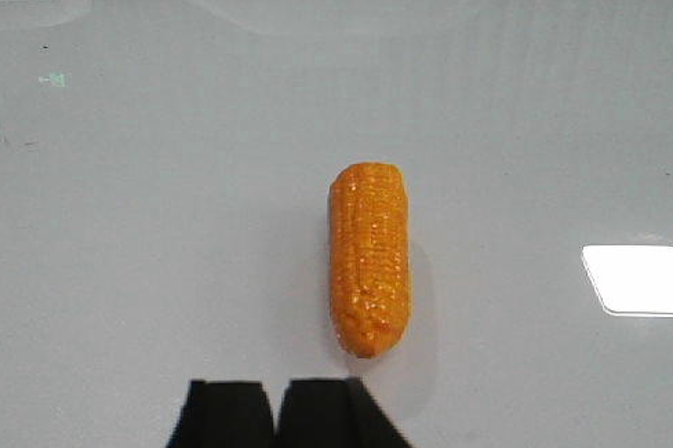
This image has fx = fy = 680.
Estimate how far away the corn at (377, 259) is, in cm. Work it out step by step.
Real size ~ 3.8 cm
Edges: (329, 261), (406, 259)
Size in pixels = sqrt((406 - 329)**2 + (261 - 259)**2) = 77 px
Distance = focal length * real size / size in pixels = 680 * 3.8 / 77 = 33.6 cm
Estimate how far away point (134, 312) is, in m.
0.360
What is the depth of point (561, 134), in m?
0.488
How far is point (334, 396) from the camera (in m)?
0.108
